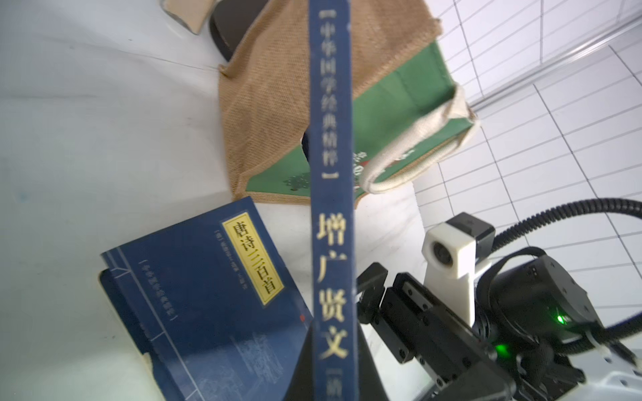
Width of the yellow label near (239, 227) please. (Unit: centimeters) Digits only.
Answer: 2.8
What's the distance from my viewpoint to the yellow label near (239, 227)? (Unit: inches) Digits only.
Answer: 9.2
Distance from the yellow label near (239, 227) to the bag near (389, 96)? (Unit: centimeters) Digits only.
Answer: 18.2
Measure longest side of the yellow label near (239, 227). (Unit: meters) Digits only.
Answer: 0.090
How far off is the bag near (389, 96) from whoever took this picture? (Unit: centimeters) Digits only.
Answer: 16.7
